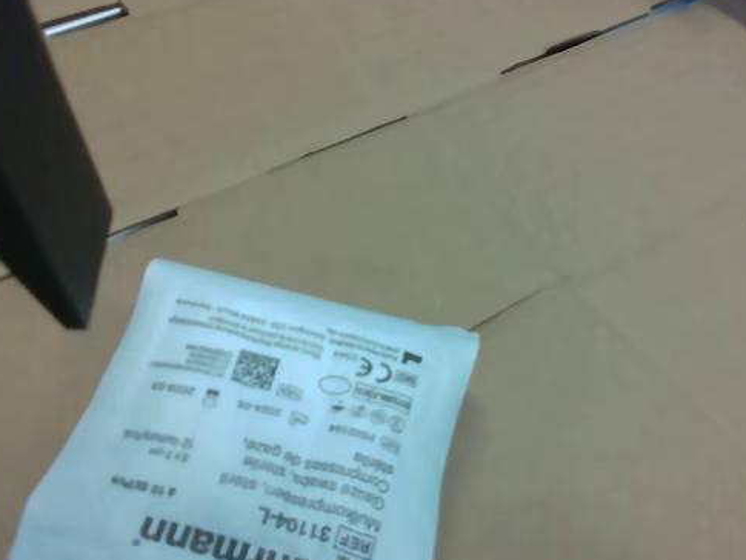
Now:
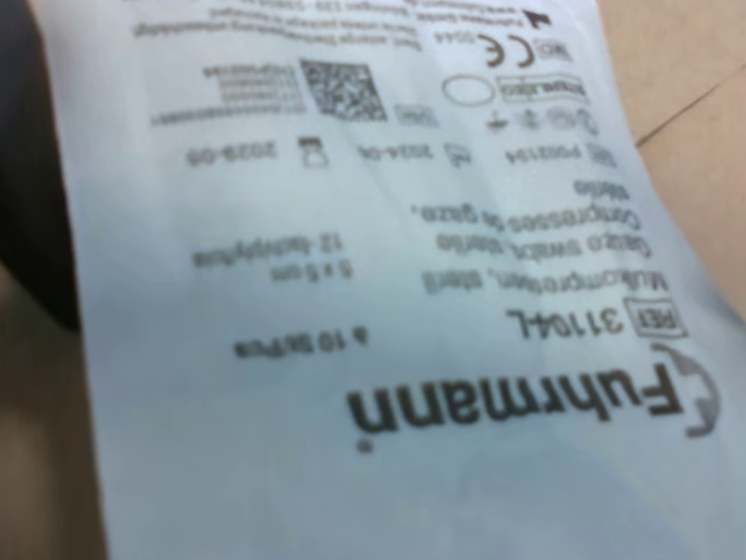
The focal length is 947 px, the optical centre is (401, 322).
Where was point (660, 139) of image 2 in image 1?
[502, 323]
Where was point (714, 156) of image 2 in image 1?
[534, 337]
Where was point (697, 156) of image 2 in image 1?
[523, 336]
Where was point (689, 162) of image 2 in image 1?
[517, 340]
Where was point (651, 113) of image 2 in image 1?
[501, 305]
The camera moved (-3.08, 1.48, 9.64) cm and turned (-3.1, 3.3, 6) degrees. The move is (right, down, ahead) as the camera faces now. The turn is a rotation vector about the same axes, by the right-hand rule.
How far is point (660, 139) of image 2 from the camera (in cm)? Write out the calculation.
Match in image 1: (502, 323)
Lens distortion: small
Corrected for the turn = (502, 323) rotated by (3.1, -3.3, -6) degrees = (444, 264)
Parallax in x = 444 - 660 = -216 px
Pixels from centre = 444 - 401 = 43 px
Depth = (focal length × move right - pixels from centre × move ahead) / parallax = (947 × (-3.08) - 43 × 9.64) / (-216) = (-2916.76 - 414.52) / (-216) = -3331.28 / (-216) = 15.4 cm
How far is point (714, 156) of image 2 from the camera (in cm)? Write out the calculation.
Match in image 1: (534, 337)
Lens distortion: small
Corrected for the turn = (534, 337) rotated by (3.1, -3.3, -6) degrees = (477, 275)
Parallax in x = 477 - 714 = -237 px
Pixels from centre = 477 - 401 = 76 px
Depth = (focal length × move right - pixels from centre × move ahead) / parallax = (947 × (-3.08) - 76 × 9.64) / (-237) = (-2916.76 - 732.64) / (-237) = -3649.4 / (-237) = 15.4 cm
